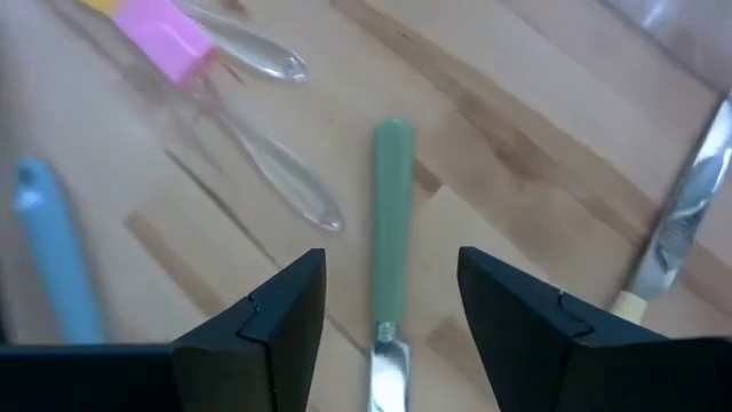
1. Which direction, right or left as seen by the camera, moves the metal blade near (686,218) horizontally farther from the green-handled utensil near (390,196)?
right
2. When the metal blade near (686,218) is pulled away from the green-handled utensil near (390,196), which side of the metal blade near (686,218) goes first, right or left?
right
